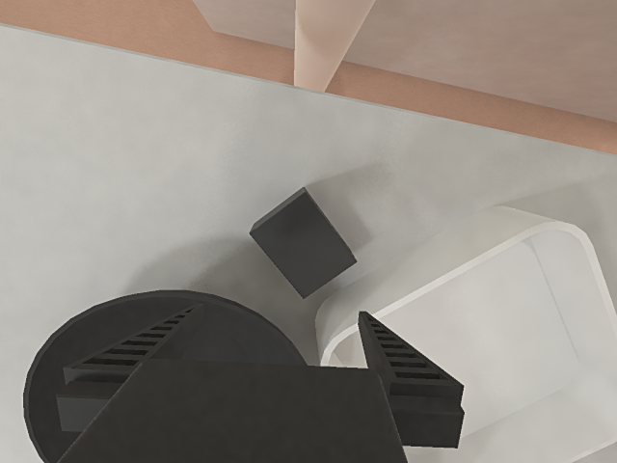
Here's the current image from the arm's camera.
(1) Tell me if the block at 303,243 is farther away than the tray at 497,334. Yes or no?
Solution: no
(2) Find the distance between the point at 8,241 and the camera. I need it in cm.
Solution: 21.2 centimetres or so.
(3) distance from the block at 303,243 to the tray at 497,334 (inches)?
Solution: Close to 7.3 inches.
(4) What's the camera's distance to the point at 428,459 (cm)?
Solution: I'd say 27.6 centimetres.
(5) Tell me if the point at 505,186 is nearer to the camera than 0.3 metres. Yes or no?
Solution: yes
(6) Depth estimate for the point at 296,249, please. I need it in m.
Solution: That's 0.196 metres.
